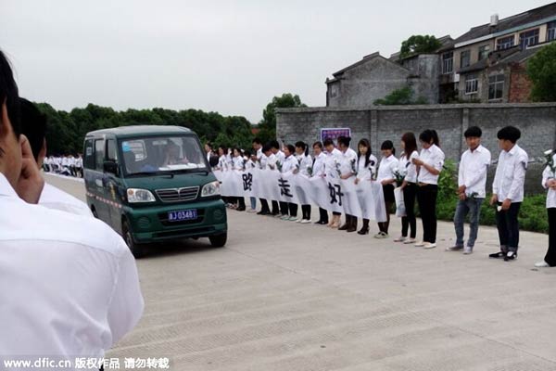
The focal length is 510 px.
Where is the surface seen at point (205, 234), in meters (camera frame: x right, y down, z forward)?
(-1.13, 0.76, 7.90)

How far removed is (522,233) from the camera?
8.91 metres

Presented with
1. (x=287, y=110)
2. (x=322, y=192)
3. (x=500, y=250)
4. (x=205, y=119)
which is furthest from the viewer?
(x=205, y=119)

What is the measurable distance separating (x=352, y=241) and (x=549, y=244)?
9.70 ft

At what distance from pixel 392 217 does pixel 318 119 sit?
11372mm

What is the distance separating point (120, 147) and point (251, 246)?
2.62 meters

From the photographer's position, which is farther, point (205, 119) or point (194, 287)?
point (205, 119)

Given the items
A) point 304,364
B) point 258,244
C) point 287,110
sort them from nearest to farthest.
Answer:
point 304,364
point 258,244
point 287,110

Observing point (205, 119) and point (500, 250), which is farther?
point (205, 119)

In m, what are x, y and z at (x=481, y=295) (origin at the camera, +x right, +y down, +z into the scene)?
(2.07, 1.12, 5.17)

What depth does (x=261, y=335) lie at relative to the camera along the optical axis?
4266mm

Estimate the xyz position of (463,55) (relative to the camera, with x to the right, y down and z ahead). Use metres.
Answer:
(17.73, -12.42, 48.47)

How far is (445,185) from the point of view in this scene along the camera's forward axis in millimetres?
12789

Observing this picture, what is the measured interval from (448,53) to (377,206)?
151 feet

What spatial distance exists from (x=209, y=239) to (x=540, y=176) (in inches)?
534

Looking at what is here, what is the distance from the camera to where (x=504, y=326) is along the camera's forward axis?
14.1ft

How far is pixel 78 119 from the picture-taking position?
55.9 m

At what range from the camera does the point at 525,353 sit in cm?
375

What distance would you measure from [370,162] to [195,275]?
3.96 meters

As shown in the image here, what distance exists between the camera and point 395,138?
2398cm

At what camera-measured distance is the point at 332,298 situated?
5.20 meters

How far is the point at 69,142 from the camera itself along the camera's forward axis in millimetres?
52594

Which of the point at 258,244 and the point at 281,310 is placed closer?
the point at 281,310
